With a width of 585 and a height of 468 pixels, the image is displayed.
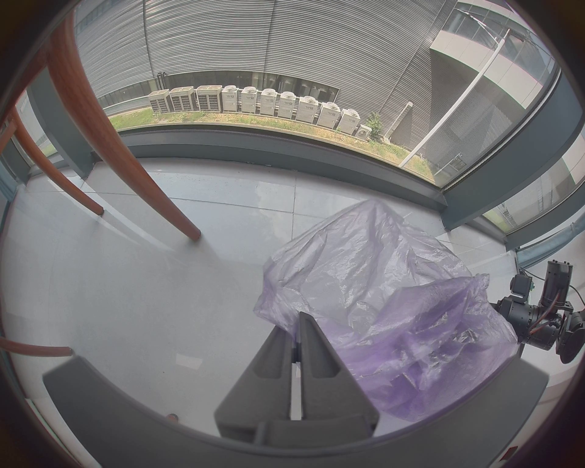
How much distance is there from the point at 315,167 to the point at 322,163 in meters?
0.022

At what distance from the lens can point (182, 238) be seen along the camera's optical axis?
11.92 inches

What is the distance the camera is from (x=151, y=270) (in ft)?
0.864

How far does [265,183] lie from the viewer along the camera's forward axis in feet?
1.291

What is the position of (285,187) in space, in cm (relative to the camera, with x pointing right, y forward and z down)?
(-1.9, 39.9, -12.0)

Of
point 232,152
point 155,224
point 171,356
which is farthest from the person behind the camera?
point 232,152

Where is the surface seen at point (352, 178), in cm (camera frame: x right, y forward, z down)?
(17.6, 43.5, -16.5)

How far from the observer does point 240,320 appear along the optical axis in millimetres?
271

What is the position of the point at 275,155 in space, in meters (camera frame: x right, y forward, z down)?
(-0.043, 0.384, -0.204)

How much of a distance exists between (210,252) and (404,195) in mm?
612

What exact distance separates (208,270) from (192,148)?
12.98 inches

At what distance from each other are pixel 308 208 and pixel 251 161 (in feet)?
0.666

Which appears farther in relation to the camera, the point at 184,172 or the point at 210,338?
the point at 184,172

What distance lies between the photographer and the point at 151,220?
11.81 inches

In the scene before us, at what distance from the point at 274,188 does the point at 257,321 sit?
0.307 m

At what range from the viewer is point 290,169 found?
42.4cm

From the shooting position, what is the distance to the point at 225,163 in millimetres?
394

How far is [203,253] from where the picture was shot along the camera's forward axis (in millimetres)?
302

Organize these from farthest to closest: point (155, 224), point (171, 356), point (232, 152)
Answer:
point (232, 152), point (155, 224), point (171, 356)

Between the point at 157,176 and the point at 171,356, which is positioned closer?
the point at 171,356

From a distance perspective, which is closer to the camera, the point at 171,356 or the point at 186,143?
the point at 171,356

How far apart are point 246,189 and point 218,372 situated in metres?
0.404

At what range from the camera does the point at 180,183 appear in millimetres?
348
